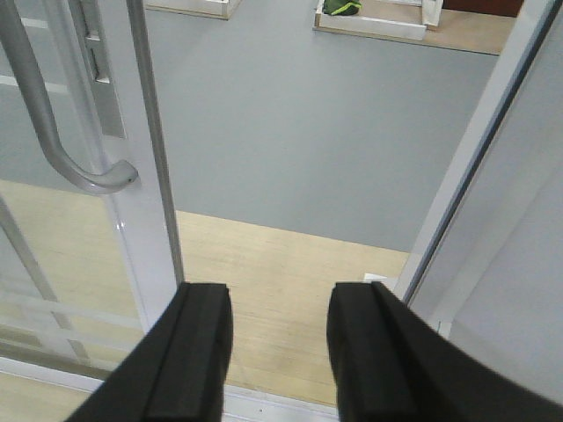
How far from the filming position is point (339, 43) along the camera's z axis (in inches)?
97.78

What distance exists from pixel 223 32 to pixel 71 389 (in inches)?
79.30

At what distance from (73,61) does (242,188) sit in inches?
46.24

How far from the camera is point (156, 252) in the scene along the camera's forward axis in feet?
1.97

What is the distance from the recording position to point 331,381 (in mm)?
1091

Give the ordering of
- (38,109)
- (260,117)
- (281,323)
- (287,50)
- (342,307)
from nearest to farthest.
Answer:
(342,307) < (38,109) < (281,323) < (260,117) < (287,50)

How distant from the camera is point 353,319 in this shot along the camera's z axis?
9.7cm

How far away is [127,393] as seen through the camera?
7.4cm

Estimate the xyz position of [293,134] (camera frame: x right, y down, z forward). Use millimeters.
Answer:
(39, -265, 1840)

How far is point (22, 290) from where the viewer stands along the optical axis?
0.78 m

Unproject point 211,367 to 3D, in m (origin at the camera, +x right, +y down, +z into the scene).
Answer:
(-0.014, 0.033, 0.084)

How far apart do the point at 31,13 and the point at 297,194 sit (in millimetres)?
1233

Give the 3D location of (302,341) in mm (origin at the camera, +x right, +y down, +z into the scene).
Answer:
(48, 383, 1157)

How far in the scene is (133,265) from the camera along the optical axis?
2.091 ft

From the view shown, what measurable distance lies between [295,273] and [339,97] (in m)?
1.06

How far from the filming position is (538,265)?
0.48m

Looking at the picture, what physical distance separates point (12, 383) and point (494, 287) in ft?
3.46

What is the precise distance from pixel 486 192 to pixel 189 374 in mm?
412

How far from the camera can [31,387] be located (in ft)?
3.32

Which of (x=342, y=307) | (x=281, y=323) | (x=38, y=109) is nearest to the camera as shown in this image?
(x=342, y=307)

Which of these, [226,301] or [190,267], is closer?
[226,301]
